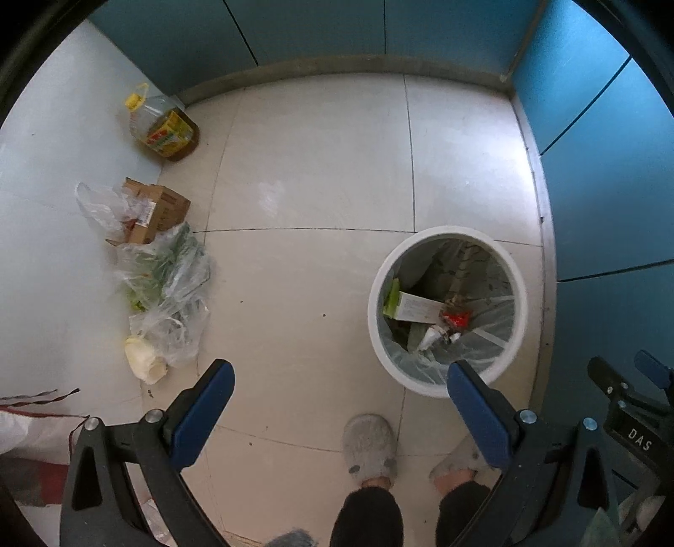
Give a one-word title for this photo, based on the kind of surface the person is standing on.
Tiles
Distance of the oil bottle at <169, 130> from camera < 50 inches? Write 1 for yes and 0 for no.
1
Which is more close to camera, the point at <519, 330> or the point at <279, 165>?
The point at <519, 330> is closer to the camera.
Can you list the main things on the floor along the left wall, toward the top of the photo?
There is a jug with a yellow cap, a brown box and some clear plastic bags.
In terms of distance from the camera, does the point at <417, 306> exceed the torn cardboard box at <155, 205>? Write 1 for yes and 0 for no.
0
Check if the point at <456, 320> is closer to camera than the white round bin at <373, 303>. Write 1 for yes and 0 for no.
0
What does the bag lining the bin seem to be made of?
Thin clear plastic
